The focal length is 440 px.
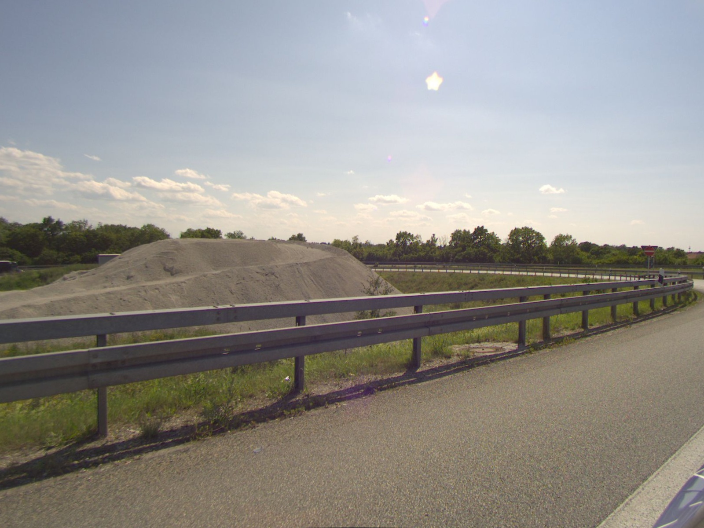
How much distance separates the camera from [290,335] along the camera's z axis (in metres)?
36.9

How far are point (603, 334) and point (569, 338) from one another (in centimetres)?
125

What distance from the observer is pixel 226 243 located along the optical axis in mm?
51630

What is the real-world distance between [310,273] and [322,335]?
9.27 metres

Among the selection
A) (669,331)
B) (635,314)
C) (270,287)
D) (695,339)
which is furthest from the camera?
(270,287)

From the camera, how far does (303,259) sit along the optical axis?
54701 millimetres

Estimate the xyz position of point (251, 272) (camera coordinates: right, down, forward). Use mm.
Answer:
(-9802, 792, 42494)

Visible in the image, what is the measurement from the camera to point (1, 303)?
3343 cm

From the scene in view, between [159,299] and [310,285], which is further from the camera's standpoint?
[310,285]

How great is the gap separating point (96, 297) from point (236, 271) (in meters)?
12.5

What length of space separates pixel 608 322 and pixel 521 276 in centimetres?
5790

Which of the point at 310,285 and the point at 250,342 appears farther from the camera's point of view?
the point at 310,285

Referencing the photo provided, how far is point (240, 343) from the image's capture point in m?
32.4

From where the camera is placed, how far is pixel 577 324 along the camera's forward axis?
10051mm

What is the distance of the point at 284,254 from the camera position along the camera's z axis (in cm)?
5642

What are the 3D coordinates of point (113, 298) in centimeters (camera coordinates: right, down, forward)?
(-1813, 255, 3342)

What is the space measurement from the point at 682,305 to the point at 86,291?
40.4 meters

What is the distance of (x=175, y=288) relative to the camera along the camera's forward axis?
37203 millimetres

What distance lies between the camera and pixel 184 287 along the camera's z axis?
37.7 metres

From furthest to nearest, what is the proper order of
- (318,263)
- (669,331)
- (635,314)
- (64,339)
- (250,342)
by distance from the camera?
(318,263), (250,342), (64,339), (635,314), (669,331)

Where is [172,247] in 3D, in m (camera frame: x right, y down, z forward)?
(-19.48, -1.76, 47.63)

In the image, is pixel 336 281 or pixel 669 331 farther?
pixel 336 281

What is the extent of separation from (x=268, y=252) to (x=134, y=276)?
16070mm
